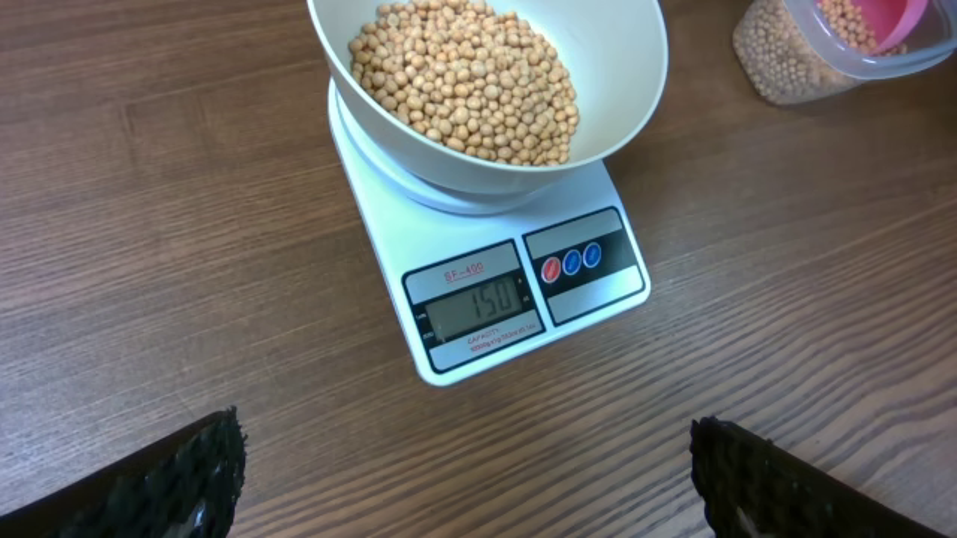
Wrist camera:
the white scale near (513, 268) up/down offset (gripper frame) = 4.6 cm down
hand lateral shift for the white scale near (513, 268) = 1.9 cm to the right
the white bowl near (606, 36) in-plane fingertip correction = 6.9 cm to the right, then 7.1 cm up
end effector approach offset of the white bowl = 22.2 cm
